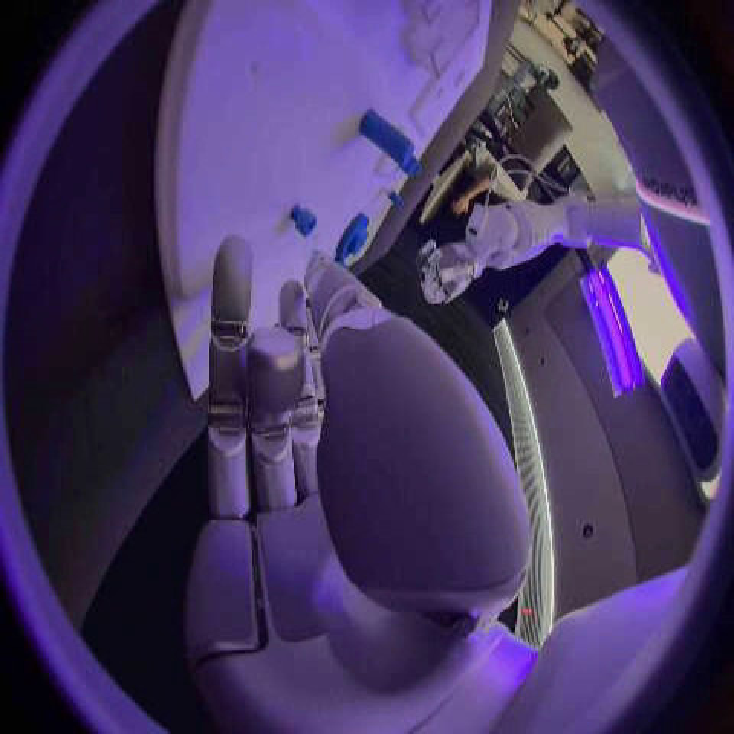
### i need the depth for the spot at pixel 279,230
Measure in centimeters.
12

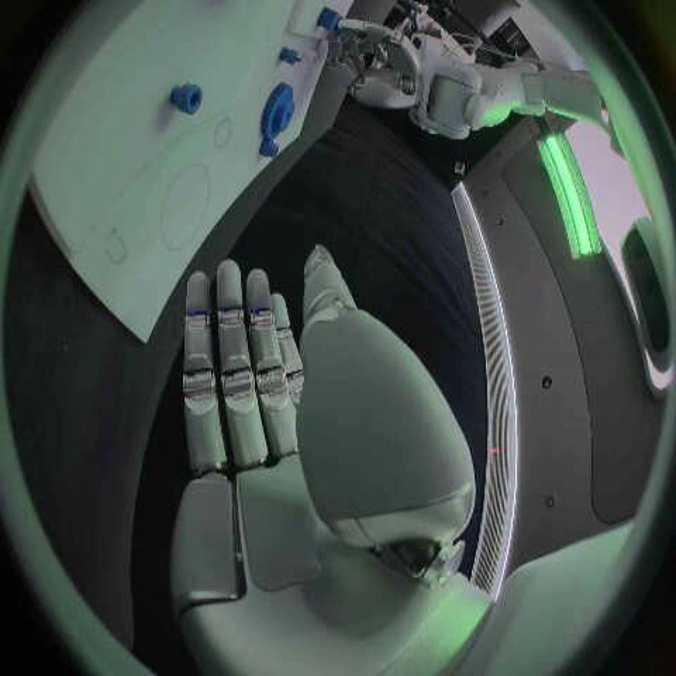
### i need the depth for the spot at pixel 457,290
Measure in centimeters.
134

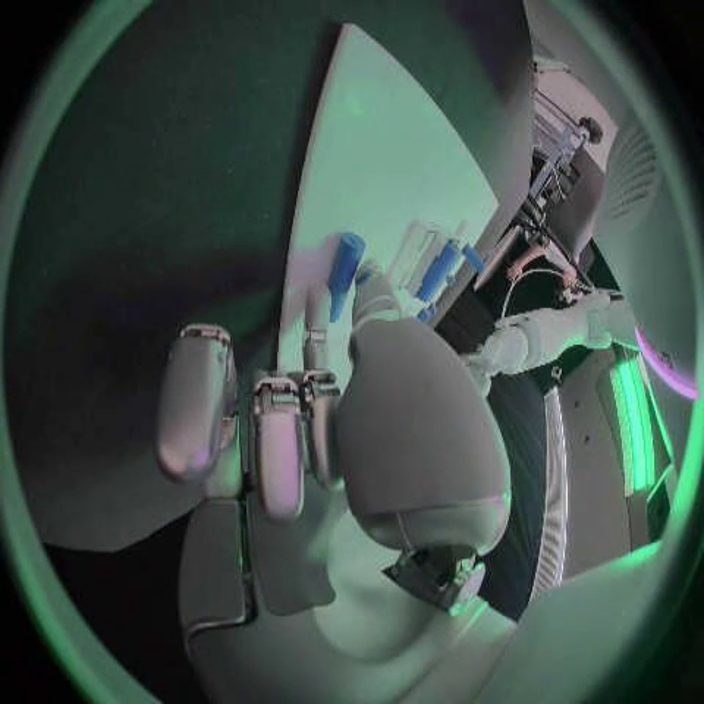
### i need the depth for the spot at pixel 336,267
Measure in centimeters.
11

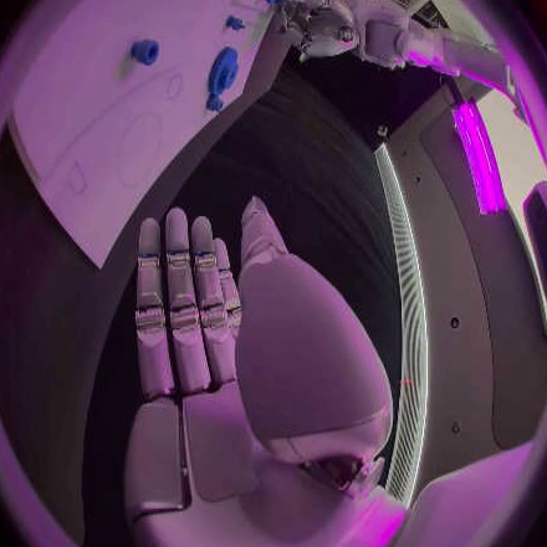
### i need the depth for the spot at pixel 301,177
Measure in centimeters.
106

